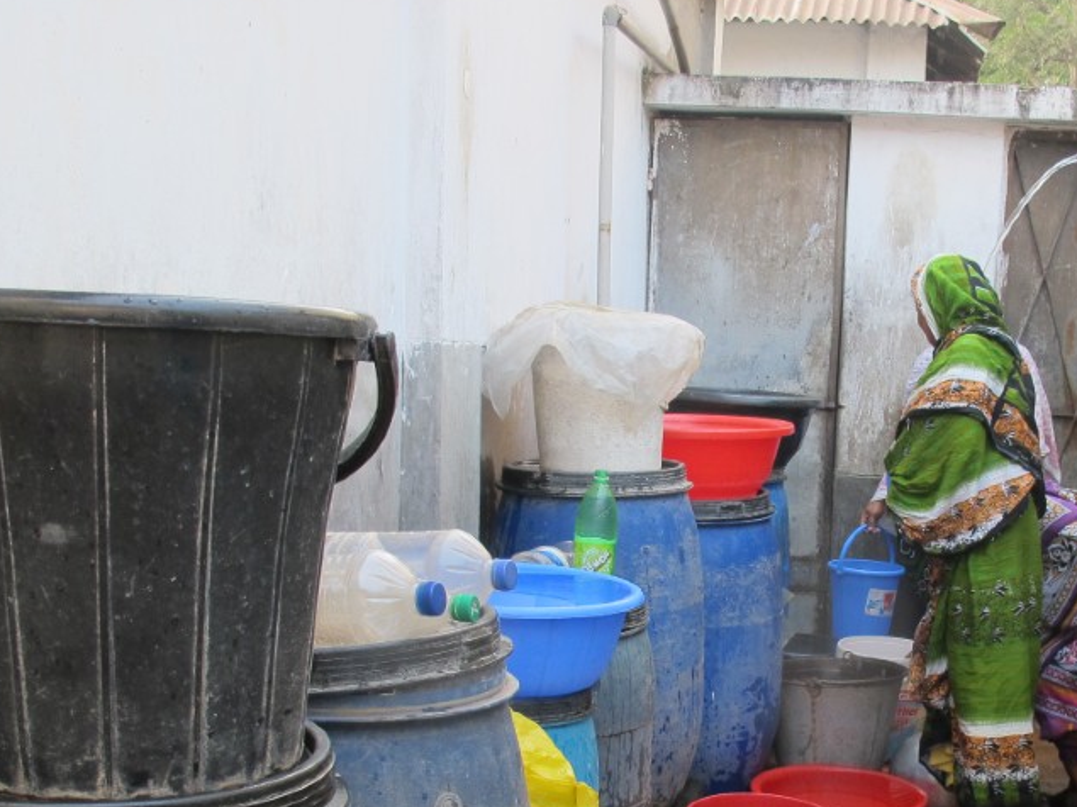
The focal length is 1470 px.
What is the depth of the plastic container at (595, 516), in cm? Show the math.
Edges: (602, 470), (592, 572)
Real size: about 29.1 cm
Size in the image = sqrt((602 - 592)^2 + (572 - 470)^2) = 102 px
Depth = focal length * real size / size in the image = 1470 * 29.1 / 102 = 419.4 cm
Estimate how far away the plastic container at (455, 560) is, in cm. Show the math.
Edges: (389, 531), (510, 589)
Real size: about 24.9 cm
Size in the image = sqrt((510 - 389)^2 + (589 - 531)^2) = 134 px
Depth = focal length * real size / size in the image = 1470 * 24.9 / 134 = 273.2 cm
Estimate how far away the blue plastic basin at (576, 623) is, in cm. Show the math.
Edges: (488, 599), (645, 599)
Real size: about 33.5 cm
Size in the image = 645 - 488 = 157 px
Depth = focal length * real size / size in the image = 1470 * 33.5 / 157 = 313.7 cm
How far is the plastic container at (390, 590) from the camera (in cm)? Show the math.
Edges: (317, 596), (448, 596)
Real size: about 21.1 cm
Size in the image = 448 - 317 = 131 px
Depth = focal length * real size / size in the image = 1470 * 21.1 / 131 = 236.8 cm
